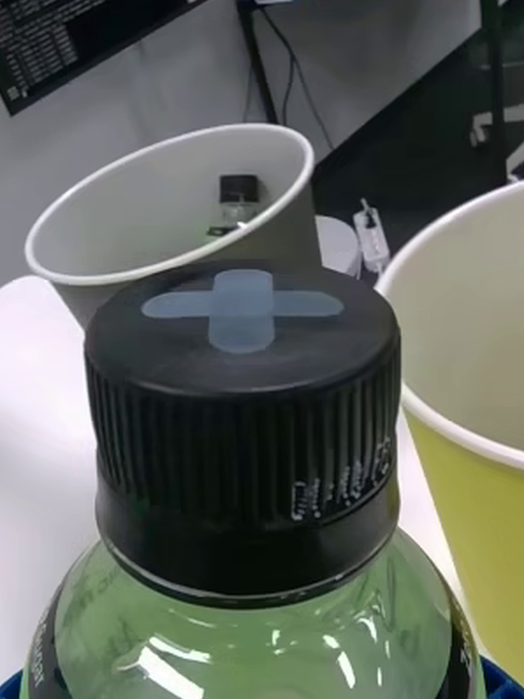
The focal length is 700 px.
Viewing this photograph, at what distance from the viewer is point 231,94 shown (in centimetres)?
234.6

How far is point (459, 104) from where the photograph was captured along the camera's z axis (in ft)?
9.390

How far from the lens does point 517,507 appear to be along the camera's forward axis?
25.0cm

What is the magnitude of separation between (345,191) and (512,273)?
2.301 meters

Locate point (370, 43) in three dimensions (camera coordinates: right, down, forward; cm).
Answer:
(41.3, -116.5, 278.2)

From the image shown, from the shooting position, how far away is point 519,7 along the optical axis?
2269 mm

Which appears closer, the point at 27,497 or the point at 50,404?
the point at 27,497

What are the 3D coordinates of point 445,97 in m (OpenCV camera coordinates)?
(0.752, -1.023, 2.953)

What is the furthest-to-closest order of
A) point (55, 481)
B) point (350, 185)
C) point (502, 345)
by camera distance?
1. point (350, 185)
2. point (55, 481)
3. point (502, 345)

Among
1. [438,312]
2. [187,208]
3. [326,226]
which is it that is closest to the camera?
[438,312]

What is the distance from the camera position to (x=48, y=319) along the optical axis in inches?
35.38

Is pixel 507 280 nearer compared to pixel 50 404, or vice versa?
pixel 507 280

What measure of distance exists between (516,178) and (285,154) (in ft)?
6.216

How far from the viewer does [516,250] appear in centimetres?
37.0

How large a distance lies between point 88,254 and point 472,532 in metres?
0.382

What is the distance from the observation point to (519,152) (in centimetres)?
227.0

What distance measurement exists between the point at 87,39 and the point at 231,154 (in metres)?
1.252

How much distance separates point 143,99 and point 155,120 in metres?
0.074

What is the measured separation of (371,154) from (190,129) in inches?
32.63

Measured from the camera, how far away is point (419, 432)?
28.5 cm

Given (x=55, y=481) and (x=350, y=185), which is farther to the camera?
(x=350, y=185)

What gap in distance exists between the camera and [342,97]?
2.748 m

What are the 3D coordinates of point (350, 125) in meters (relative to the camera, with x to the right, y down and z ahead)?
(0.349, -0.873, 2.835)
